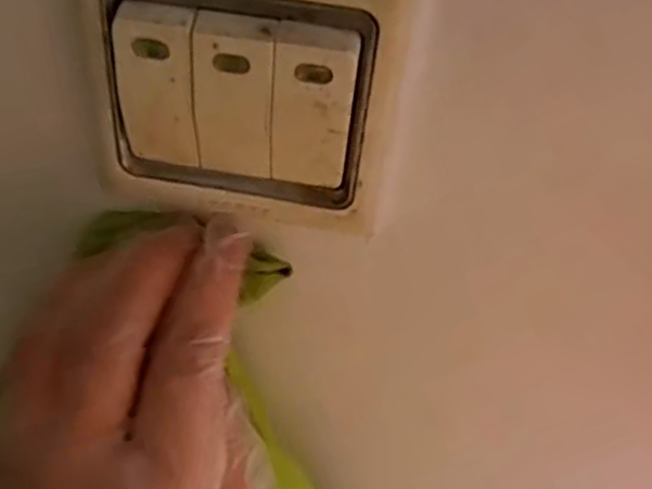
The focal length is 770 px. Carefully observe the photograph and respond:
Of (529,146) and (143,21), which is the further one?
(529,146)

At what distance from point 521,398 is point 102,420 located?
0.824 feet

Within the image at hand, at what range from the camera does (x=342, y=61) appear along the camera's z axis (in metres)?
0.178

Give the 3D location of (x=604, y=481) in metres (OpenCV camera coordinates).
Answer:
(0.133, 0.113, 0.382)

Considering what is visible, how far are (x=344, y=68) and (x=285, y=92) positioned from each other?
0.63 inches

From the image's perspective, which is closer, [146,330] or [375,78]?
[375,78]

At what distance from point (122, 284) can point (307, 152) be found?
0.063m

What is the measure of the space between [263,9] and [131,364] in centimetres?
10.0

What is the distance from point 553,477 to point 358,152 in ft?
0.830

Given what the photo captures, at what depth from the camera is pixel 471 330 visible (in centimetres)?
41.0

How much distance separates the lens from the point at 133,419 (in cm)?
20.8

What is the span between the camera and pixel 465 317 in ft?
1.354

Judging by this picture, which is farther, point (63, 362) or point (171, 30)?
point (63, 362)

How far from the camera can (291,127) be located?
19.3cm

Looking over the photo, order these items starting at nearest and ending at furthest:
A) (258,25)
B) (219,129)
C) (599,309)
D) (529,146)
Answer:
(258,25) < (219,129) < (599,309) < (529,146)

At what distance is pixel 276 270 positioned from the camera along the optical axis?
0.239 meters

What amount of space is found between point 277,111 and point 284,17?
0.023 meters

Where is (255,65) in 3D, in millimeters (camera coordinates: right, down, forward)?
(-17, -43, 181)

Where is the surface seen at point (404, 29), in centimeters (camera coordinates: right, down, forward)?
(1.8, -4.9, 17.6)

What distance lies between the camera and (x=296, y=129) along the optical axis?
19.3 cm

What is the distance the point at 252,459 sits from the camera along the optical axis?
23.5 cm

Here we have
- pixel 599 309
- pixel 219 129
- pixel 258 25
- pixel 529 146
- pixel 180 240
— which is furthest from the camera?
pixel 529 146

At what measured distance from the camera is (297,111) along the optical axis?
0.188 meters
